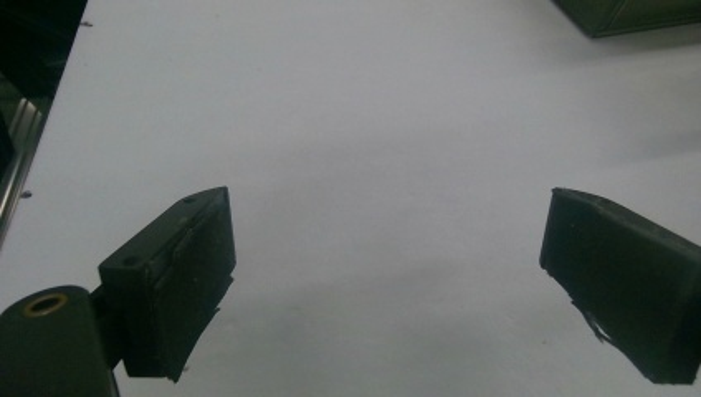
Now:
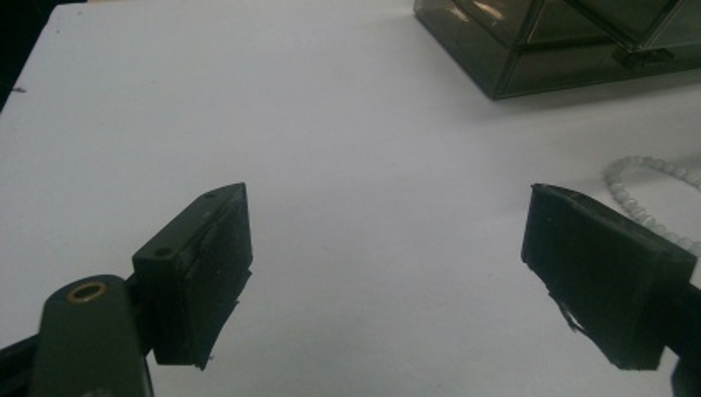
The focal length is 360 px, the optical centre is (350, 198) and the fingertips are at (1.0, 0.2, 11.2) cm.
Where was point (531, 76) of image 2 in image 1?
[643, 10]
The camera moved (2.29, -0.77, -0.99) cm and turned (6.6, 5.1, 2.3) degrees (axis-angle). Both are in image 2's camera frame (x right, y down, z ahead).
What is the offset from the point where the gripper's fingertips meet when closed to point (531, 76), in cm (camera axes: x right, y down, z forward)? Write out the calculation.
In image 1: (643, 10)
Lens distortion: small
Without the rotation = (643, 10) rotated by (-6.6, -5.1, -2.3) degrees = (575, 60)
Parallax in x = 575 − 531 = 44 px
Pixels from centre = 575 − 350 = 225 px
Depth = (focal length × move right − pixels from centre × move ahead) / parallax = (360 × 2.29 − 225 × (-0.99)) / 44 = (824.4 − (-222.75)) / 44 = 1047.15 / 44 = 23.8 cm
Right of the camera = (x − centre x) × depth / focal length = (531 − 350) × 23.8 / 360 = 12.0 cm
Down from the camera = (y − centre y) × depth / focal length = (76 − 198) × 23.8 / 360 = -8.1 cm
From the fingertips = (right, down, depth) − fingertips = (12.0, -8.1, 23.8) − (1.0, 0.2, 11.2) = (11.0, -8.3, 12.6) cm
If I closed now, would that point be between the fingertips? no
